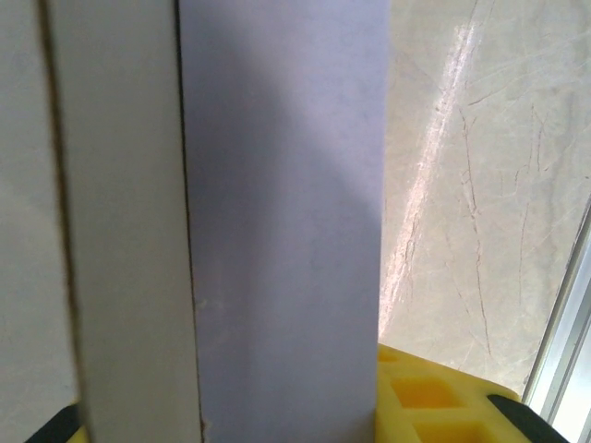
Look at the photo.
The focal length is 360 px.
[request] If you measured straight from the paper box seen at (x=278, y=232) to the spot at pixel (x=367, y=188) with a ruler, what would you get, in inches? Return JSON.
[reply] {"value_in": 0.6}
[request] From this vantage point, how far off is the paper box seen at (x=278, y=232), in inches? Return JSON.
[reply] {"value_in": 2.1}
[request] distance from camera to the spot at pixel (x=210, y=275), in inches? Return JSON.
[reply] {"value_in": 2.1}
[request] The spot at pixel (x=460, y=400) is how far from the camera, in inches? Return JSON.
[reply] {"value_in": 2.5}
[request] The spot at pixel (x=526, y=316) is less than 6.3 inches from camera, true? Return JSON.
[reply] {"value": false}
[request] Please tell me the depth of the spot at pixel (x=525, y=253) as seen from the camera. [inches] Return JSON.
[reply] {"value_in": 7.8}
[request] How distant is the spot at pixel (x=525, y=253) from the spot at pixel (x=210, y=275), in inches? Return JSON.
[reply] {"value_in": 8.0}
